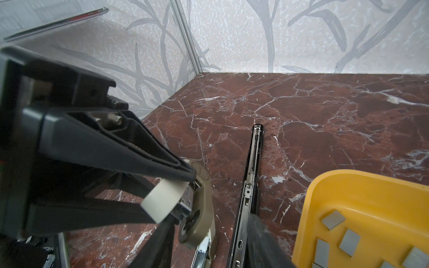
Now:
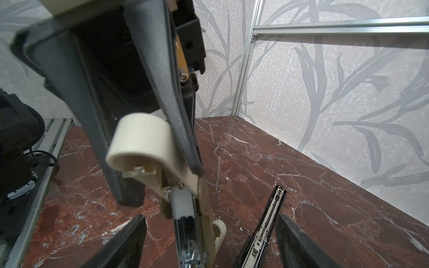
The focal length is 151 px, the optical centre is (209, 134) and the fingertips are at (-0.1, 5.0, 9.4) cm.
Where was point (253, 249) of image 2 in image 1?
[245, 198]
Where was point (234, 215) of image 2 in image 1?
[226, 175]
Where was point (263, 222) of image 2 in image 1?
[248, 169]
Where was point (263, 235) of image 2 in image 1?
[251, 180]
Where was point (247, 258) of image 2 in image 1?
[241, 209]
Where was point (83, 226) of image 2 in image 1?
[109, 261]
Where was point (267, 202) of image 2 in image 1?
[250, 146]
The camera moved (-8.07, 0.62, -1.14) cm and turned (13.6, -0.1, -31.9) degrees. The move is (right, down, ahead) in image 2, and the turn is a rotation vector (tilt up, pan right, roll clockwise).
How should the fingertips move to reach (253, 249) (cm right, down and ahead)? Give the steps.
Match in image 1: (245, 198)
Lens distortion: small
Corrected for the turn = (245, 198) rotated by (-13.6, 0.1, 31.9) degrees = (195, 256)
Shift in x = 195 - 253 = -58 px
Pixels from centre = 195 - 209 = -14 px
Depth = (focal length * move right - pixels from centre * move ahead) / shift = (151 * (-8.07) - (-14) * (-1.14)) / (-58) = (-1218.57 - 15.96) / (-58) = -1234.53 / (-58) = 21.3 cm
Right of the camera: about 6.4 cm
Down from the camera: about 15.0 cm
From the fingertips = (right, down, depth) - fingertips = (6.4, 15.0, 21.3) - (-0.1, 5.0, 9.4) = (6.5, 10.0, 11.9) cm
Between the fingers? no
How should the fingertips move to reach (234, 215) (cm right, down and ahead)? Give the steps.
Match in image 1: (226, 175)
Lens distortion: small
Corrected for the turn = (226, 175) rotated by (-13.6, 0.1, 31.9) degrees = (191, 218)
Shift in x = 191 - 234 = -43 px
Pixels from centre = 191 - 209 = -18 px
Depth = (focal length * move right - pixels from centre * move ahead) / shift = (151 * (-8.07) - (-18) * (-1.14)) / (-43) = (-1218.57 - 20.52) / (-43) = -1239.09 / (-43) = 28.8 cm
Right of the camera: about 5.0 cm
Down from the camera: about 14.4 cm
From the fingertips = (right, down, depth) - fingertips = (5.0, 14.4, 28.8) - (-0.1, 5.0, 9.4) = (5.1, 9.4, 19.4) cm
Between the fingers? no
